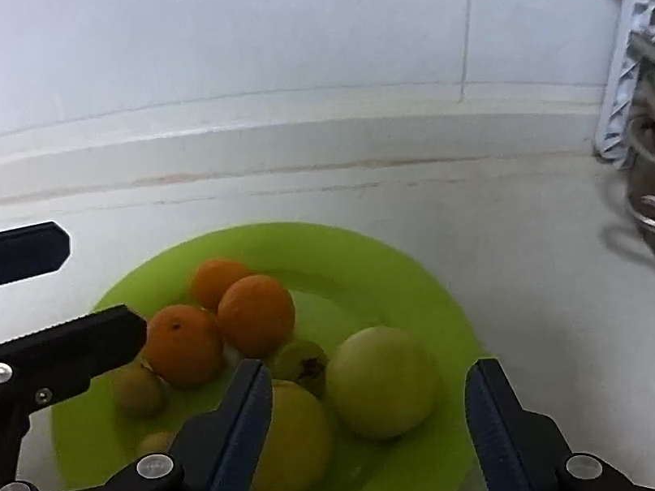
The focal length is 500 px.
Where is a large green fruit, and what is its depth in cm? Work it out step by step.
Position in the image: (381, 379)
Edge pixels: (341, 343), (420, 421)
Span in the image = sqrt((420 - 341)^2 + (421 - 343)^2) = 111 px
Actual span: about 4.8 cm
Depth = focal length * actual span / span in the image = 500 * 4.8 / 111 = 21.6 cm
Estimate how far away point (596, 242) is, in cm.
33.1
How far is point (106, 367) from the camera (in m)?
0.12
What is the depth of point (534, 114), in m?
0.39
